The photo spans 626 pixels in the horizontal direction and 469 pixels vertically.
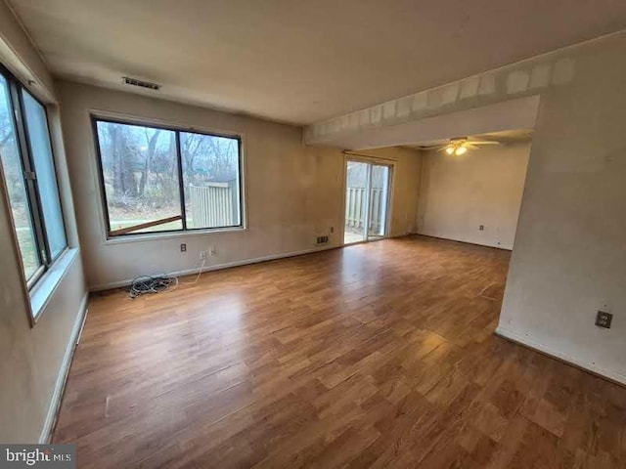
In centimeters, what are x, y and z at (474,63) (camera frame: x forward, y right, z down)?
(207, 132, -140)

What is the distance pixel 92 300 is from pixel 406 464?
3.43 metres

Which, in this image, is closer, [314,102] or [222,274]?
[314,102]

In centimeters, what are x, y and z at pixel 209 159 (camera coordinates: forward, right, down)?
(379, -154, -111)

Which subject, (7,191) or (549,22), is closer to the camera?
(7,191)

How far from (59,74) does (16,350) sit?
2.76 meters

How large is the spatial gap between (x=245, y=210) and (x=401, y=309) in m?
2.74

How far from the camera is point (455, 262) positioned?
4613 millimetres

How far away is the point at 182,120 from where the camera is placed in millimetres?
3389

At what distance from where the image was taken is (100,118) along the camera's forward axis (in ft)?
9.64

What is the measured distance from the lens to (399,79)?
2428 millimetres

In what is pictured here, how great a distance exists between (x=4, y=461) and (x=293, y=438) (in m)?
1.20

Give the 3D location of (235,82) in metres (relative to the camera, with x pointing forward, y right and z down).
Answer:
(2.61, -0.80, -1.56)

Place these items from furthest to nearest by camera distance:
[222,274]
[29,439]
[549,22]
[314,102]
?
[222,274] → [314,102] → [549,22] → [29,439]

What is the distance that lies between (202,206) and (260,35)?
8.64 ft

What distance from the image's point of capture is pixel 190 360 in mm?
1990

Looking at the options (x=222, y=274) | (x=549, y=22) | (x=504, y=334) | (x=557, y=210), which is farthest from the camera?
(x=222, y=274)

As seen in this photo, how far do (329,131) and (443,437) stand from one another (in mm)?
3831

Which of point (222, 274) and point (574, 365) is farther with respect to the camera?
point (222, 274)

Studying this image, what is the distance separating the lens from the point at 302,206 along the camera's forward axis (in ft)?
16.0

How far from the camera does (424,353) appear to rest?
2.12 m

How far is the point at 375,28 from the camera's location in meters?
1.66

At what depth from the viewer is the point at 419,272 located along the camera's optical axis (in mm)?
4059
